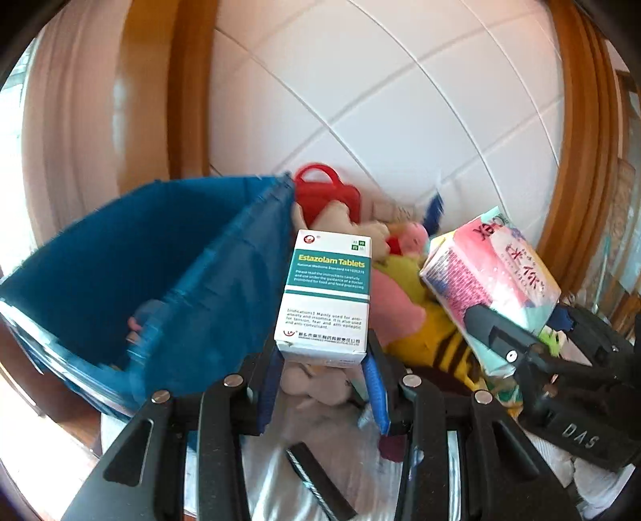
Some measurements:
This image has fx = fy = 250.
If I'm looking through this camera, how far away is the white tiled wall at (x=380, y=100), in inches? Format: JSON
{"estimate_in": 26.8}
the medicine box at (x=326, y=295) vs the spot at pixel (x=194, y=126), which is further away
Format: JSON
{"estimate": "spot at pixel (x=194, y=126)"}
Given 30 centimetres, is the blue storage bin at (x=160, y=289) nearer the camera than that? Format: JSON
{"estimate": false}
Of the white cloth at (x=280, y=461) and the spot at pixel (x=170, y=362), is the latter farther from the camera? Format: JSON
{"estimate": false}
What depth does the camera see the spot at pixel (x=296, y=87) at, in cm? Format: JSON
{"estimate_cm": 67.2}
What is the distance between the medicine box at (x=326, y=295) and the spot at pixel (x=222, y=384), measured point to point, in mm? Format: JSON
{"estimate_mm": 54}
